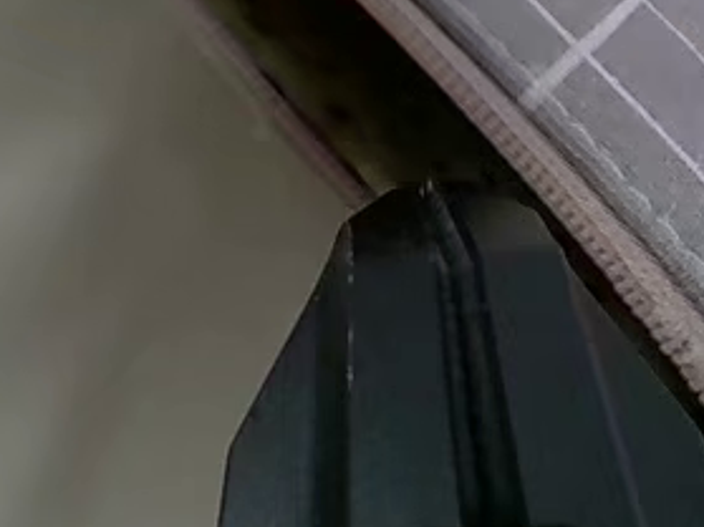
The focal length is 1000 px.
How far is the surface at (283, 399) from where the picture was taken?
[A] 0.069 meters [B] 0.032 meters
[A]

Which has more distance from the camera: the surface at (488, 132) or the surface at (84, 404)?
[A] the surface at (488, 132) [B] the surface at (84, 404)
[B]

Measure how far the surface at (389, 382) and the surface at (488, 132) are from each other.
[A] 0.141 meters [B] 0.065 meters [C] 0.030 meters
[C]

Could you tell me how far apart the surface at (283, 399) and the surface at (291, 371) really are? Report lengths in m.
0.002 meters

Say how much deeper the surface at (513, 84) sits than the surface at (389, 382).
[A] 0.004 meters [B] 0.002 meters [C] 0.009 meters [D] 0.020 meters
[D]

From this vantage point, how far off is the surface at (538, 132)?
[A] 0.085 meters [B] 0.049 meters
[A]

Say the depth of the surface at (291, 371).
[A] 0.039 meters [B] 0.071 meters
[B]

